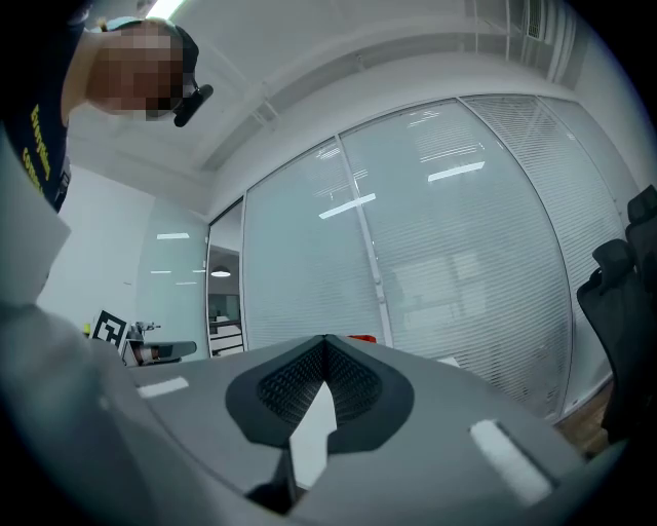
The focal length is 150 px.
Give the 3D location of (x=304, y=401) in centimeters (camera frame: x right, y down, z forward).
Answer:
(-1.5, 9.2, 7.9)

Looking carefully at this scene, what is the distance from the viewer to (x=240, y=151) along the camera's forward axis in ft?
6.093

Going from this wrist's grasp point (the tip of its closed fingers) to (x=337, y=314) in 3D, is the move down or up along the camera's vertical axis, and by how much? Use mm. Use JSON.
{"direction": "down", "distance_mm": 253}

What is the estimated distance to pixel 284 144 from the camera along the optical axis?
1373 millimetres

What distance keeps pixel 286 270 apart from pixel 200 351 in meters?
1.598

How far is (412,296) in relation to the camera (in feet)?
2.212

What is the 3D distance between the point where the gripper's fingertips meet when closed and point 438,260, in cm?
76.4

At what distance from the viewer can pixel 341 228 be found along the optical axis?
2.991 feet

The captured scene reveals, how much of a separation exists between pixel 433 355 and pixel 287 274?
3.138 feet

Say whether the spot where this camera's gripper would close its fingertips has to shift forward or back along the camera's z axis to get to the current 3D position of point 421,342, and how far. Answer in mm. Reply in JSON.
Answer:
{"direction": "forward", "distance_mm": 505}

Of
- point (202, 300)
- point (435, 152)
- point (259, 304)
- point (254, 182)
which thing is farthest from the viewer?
point (202, 300)

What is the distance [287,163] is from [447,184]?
1.268m

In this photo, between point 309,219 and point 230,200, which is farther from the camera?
point 230,200

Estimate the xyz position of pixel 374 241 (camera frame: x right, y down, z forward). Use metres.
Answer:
(0.252, -0.095, 0.806)

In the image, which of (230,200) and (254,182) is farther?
(230,200)

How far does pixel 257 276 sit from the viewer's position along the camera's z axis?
1165mm

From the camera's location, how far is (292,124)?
1415 mm

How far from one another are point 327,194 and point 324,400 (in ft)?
3.580

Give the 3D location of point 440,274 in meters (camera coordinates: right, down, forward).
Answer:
(0.535, 0.071, 0.631)

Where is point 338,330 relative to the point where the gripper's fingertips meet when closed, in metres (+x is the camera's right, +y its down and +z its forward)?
(0.068, 0.336, 0.699)

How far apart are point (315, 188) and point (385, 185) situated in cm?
49.2

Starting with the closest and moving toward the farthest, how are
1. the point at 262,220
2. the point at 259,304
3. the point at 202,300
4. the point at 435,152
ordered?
the point at 435,152 → the point at 259,304 → the point at 262,220 → the point at 202,300

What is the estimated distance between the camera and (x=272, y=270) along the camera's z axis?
109.8 centimetres

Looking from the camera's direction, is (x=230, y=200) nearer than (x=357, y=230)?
No

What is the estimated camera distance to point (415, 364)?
0.206 ft

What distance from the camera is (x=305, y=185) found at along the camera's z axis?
43.86 inches

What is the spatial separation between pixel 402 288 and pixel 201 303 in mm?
2115
